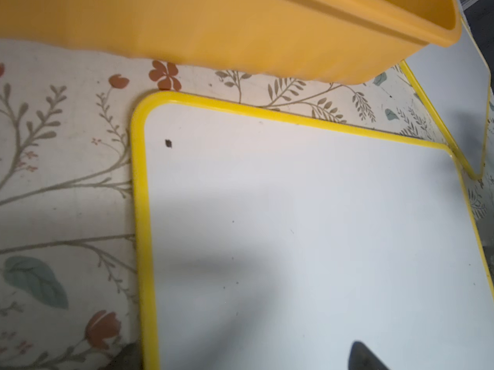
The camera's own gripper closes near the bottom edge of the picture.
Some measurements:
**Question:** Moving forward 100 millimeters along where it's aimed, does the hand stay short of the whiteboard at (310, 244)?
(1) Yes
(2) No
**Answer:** 2

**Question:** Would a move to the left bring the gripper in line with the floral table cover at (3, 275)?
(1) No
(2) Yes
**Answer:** 2

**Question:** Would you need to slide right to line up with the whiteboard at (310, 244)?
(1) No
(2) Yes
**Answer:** 2

